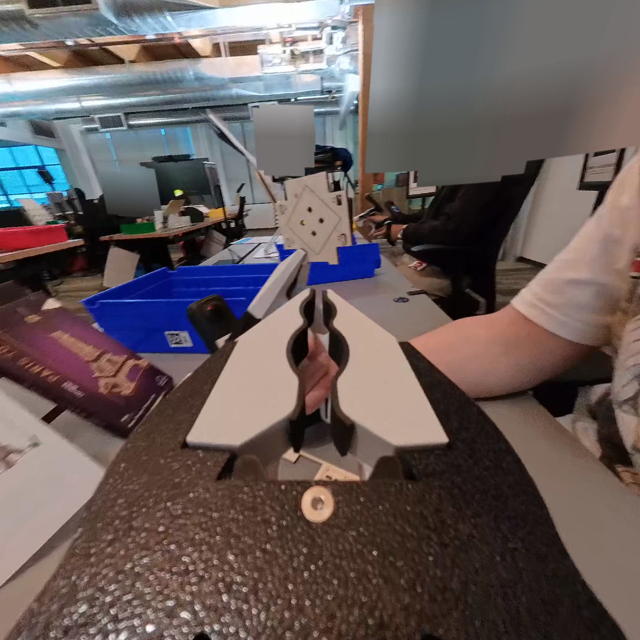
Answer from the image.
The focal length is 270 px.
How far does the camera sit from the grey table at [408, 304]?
58.4 centimeters.
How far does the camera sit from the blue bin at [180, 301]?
40.0 centimeters.
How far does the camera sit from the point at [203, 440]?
6.5 centimeters.
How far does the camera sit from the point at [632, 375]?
22.2 centimeters.
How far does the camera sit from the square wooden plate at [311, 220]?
18.0 centimeters.
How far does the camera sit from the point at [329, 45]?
391.0 centimeters.
